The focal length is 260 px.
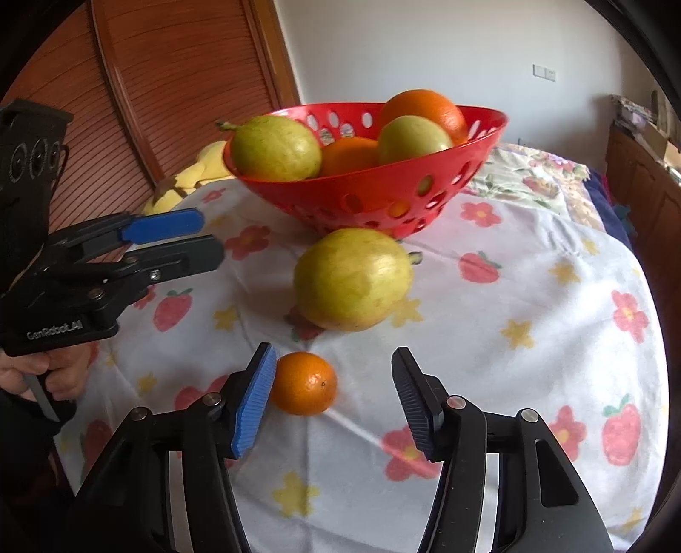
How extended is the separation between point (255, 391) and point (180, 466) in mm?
109

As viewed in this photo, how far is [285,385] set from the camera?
116 millimetres

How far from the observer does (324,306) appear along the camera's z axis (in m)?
0.132

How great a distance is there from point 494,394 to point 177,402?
0.672ft

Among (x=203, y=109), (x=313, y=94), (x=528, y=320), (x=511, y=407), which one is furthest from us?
(x=313, y=94)

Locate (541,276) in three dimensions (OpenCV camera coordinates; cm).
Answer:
(16.5, -0.4, 16.0)

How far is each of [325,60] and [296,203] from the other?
7.080 feet

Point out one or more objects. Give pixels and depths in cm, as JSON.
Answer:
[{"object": "small orange", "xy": [303, 383], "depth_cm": 11.6}, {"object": "large yellow-green fruit", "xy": [353, 279], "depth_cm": 12.7}, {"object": "slatted wooden door", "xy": [170, 85], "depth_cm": 57.2}, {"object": "red perforated basket", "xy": [362, 191], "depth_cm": 13.1}]

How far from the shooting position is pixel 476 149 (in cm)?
11.6

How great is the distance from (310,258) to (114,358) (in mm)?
228

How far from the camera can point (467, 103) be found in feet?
4.432

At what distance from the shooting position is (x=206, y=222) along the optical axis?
311 millimetres

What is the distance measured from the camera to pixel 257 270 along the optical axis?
0.739 ft

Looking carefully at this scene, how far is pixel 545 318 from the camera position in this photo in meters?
0.137

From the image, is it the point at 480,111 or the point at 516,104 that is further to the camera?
the point at 516,104

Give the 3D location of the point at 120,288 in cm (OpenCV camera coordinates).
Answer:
(-8.6, 0.3, 8.0)

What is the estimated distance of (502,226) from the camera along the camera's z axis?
20.6 cm

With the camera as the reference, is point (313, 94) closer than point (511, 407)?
No
